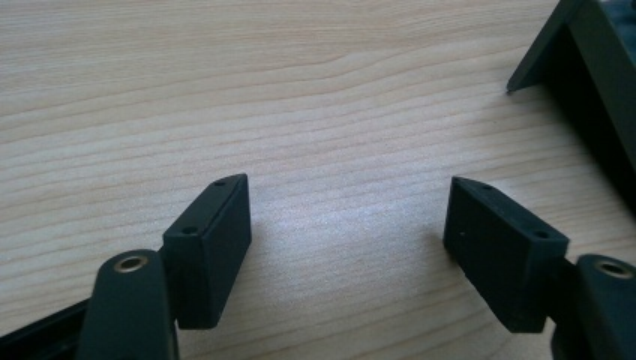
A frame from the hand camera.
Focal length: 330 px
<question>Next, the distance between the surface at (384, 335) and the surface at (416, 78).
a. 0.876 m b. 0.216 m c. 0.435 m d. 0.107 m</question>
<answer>d.</answer>
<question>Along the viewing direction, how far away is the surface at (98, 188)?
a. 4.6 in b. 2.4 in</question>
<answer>a.</answer>
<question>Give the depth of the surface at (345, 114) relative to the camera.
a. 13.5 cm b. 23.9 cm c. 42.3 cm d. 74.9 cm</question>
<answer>a.</answer>
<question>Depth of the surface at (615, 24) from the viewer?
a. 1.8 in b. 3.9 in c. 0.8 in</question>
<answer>b.</answer>
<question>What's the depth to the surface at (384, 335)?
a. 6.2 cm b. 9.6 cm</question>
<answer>b.</answer>
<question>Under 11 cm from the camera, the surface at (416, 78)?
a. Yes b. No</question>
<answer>b.</answer>
